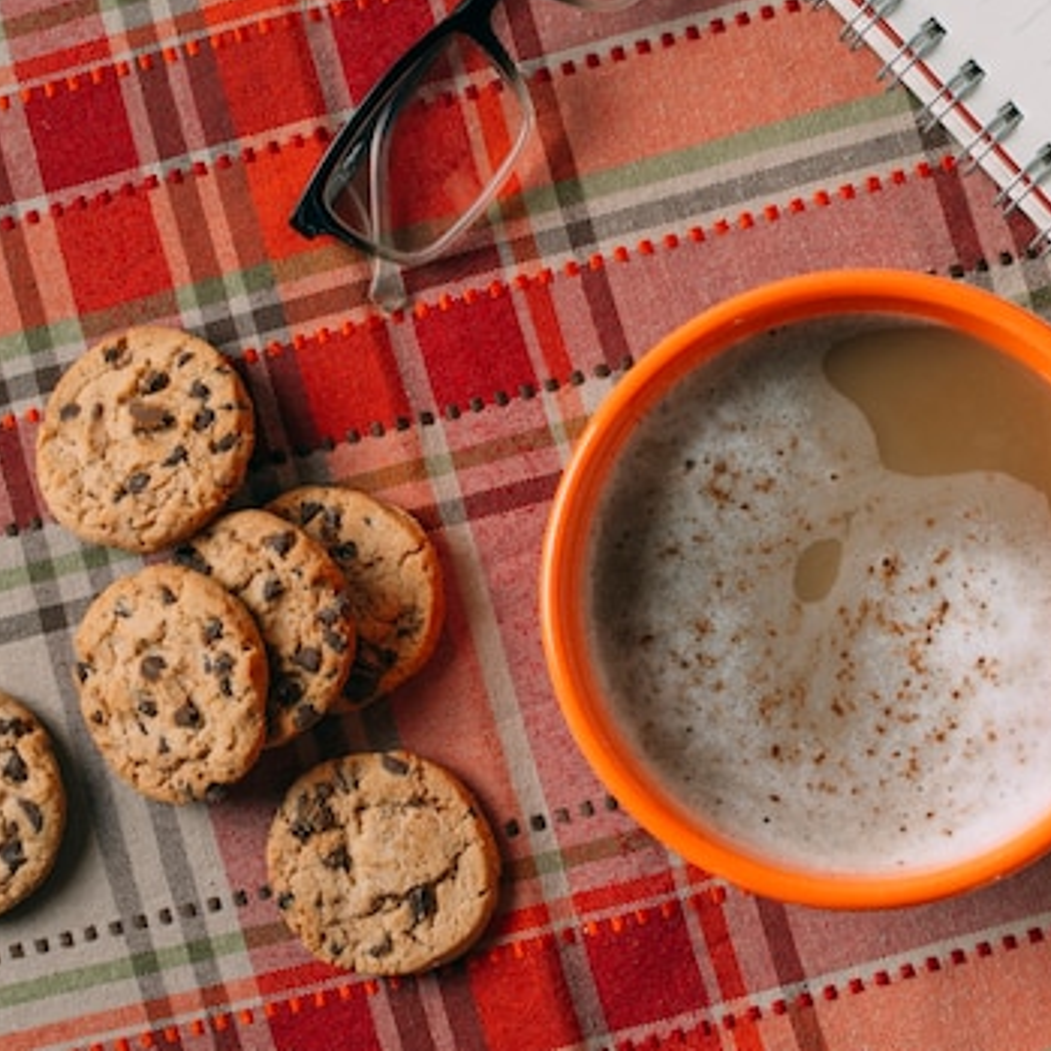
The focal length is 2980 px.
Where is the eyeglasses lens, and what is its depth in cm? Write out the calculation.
Pixel: (435, 152)
Edge pixels: (368, 242), (501, 64)
Size in pixels = sqrt((501 - 368)^2 + (242 - 64)^2) = 222 px
True size ≈ 4.4 cm
Distance = focal length * true size / size in pixels = 2980 * 4.4 / 222 = 59.1 cm
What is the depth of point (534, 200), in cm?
59.5
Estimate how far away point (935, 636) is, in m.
0.540
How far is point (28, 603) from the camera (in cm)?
60.0
